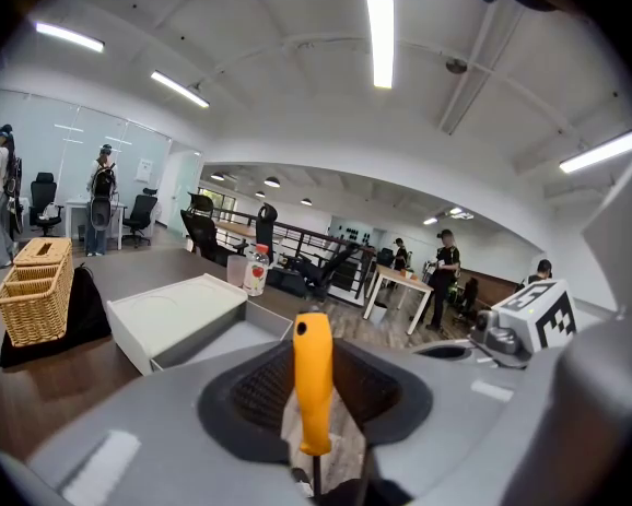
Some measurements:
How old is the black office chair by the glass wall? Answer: I can't tell the chair's age from a photo.
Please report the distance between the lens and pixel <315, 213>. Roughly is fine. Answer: 4.6 metres
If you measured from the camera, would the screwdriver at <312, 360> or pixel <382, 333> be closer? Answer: the screwdriver at <312, 360>
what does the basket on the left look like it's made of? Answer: Woven wicker or rattan
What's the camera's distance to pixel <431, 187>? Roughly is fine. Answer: 2.2 metres
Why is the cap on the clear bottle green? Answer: The cap on the clear bottle is red, not green.
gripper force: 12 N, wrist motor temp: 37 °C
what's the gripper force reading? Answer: 12 N
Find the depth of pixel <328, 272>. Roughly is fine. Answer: 2.3 metres
